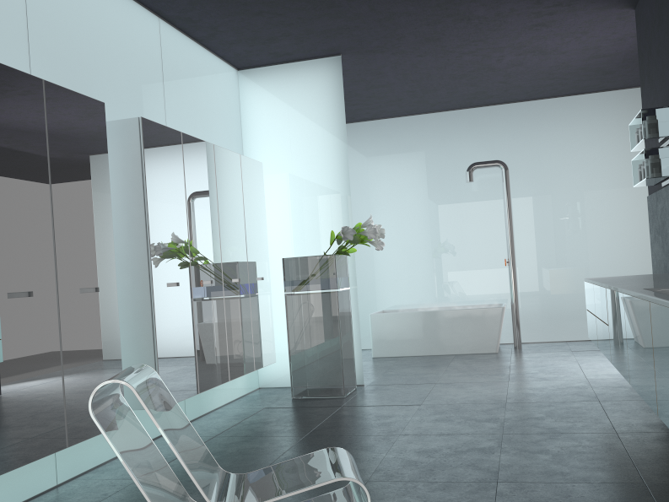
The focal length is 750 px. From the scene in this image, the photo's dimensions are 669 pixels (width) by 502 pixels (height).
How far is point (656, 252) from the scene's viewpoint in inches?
292

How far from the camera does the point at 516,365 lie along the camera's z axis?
9.29 metres

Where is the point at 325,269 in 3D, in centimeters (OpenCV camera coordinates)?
(-10, 19, 778)

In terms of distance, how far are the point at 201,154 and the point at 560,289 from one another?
22.9ft

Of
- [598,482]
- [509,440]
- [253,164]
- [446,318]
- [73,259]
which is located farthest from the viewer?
[446,318]

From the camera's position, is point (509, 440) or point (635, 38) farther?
point (635, 38)

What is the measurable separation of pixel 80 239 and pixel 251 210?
3231 millimetres

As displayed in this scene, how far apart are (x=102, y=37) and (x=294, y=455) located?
3580mm

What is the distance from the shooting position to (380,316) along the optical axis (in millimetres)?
11132

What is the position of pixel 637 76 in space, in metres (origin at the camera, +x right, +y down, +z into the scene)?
(4.29, -2.47, 10.78)

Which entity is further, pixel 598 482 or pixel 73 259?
pixel 73 259

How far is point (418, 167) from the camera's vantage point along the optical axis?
481 inches

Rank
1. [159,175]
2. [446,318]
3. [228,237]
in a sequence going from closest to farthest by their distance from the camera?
[159,175] → [228,237] → [446,318]

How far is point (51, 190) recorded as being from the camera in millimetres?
4453

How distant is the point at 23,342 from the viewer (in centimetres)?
408

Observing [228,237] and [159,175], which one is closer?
[159,175]

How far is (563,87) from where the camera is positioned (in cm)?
1112

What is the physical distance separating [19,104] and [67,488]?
2.47 meters

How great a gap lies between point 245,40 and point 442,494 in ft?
17.5

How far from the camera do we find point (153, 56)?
22.2ft

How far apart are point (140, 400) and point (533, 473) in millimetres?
2468

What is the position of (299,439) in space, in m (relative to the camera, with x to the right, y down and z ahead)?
(-0.28, 1.49, 5.90)

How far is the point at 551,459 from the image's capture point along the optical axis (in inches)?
190
